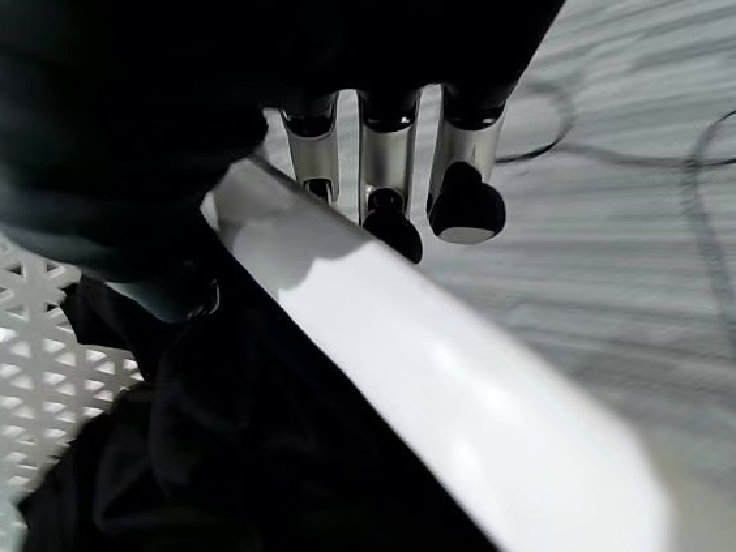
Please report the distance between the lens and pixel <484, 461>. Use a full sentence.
Relative to the camera, pixel <484, 461> sits at a depth of 0.065 metres.
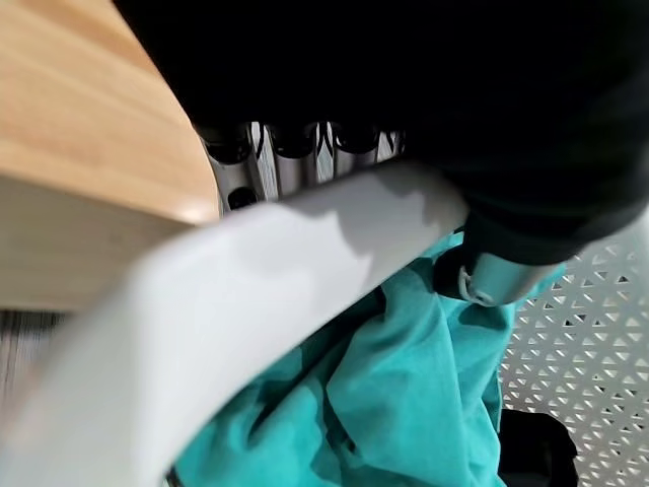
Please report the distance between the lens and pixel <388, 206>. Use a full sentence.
Relative to the camera, pixel <388, 206> sits at a depth of 0.073 metres.
